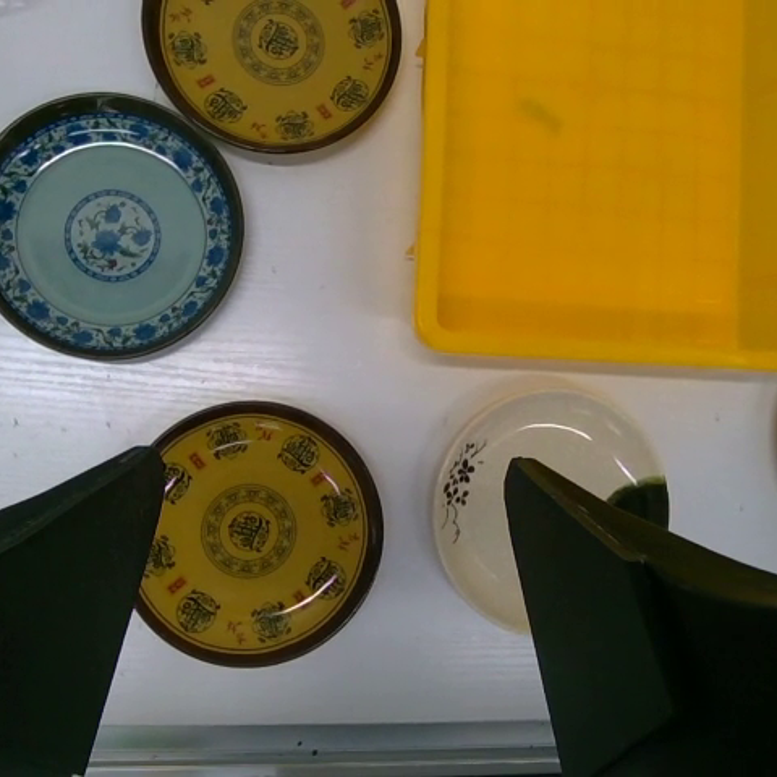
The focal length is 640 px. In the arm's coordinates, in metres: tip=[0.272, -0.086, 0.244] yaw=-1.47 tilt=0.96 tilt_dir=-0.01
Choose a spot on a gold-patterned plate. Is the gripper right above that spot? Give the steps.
Gold-patterned plate: at (264, 557)
Where the gripper would land: (285, 448)
Error right in the picture: about -0.012 m
Error up in the picture: about -0.065 m
Picture right, in the arm's axes = (cos(yaw), sin(yaw)) = (cos(-1.47), sin(-1.47)) = (0.101, -0.995)
Picture up, in the arm's axes = (-sin(yaw), cos(yaw)) = (0.995, 0.101)
Move = error right * picture right + error up * picture up = -0.012 * (0.101, -0.995) + (-0.065) * (0.995, 0.101) = (-0.066, 0.005) m
Target = tip + move = (0.272, -0.086) + (-0.066, 0.005) = (0.206, -0.081) m
Length of the move = sqrt((-0.066)^2 + 0.005^2) = 0.066 m
Lined up (within 0.02 m)? 0.066 >= 0.02, so no
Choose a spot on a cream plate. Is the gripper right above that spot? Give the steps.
Cream plate: at (562, 428)
Where the gripper would land: (285, 448)
Error right in the picture: about 0.174 m
Error up in the picture: about 0.013 m
Picture right, in the arm's axes = (cos(yaw), sin(yaw)) = (cos(-1.47), sin(-1.47)) = (0.101, -0.995)
Picture up, in the arm's axes = (-sin(yaw), cos(yaw)) = (0.995, 0.101)
Move = error right * picture right + error up * picture up = 0.174 * (0.101, -0.995) + 0.013 * (0.995, 0.101) = (0.031, -0.172) m
Target = tip + move = (0.272, -0.086) + (0.031, -0.172) = (0.303, -0.258) m
Length of the move = sqrt(0.031^2 + (-0.172)^2) = 0.175 m
Lined up (within 0.02 m)? 0.175 >= 0.02, so no
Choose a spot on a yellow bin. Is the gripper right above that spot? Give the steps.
Yellow bin: at (627, 195)
Where the gripper would land: (285, 448)
Error right in the picture: about 0.220 m
Error up in the picture: about 0.166 m
Picture right, in the arm's axes = (cos(yaw), sin(yaw)) = (cos(-1.47), sin(-1.47)) = (0.101, -0.995)
Picture up, in the arm's axes = (-sin(yaw), cos(yaw)) = (0.995, 0.101)
Move = error right * picture right + error up * picture up = 0.220 * (0.101, -0.995) + 0.166 * (0.995, 0.101) = (0.187, -0.202) m
Target = tip + move = (0.272, -0.086) + (0.187, -0.202) = (0.459, -0.288) m
Length of the move = sqrt(0.187^2 + (-0.202)^2) = 0.275 m
Lined up (within 0.02 m)? 0.275 >= 0.02, so no
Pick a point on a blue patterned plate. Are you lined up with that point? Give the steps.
Blue patterned plate: at (106, 219)
Where the gripper would land: (285, 448)
Error right in the picture: about -0.106 m
Error up in the picture: about 0.132 m
Picture right, in the arm's axes = (cos(yaw), sin(yaw)) = (cos(-1.47), sin(-1.47)) = (0.101, -0.995)
Picture up, in the arm's axes = (-sin(yaw), cos(yaw)) = (0.995, 0.101)
Move = error right * picture right + error up * picture up = -0.106 * (0.101, -0.995) + 0.132 * (0.995, 0.101) = (0.121, 0.119) m
Target = tip + move = (0.272, -0.086) + (0.121, 0.119) = (0.393, 0.033) m
Length of the move = sqrt(0.121^2 + 0.119^2) = 0.170 m
Lined up (within 0.02 m)? 0.170 >= 0.02, so no
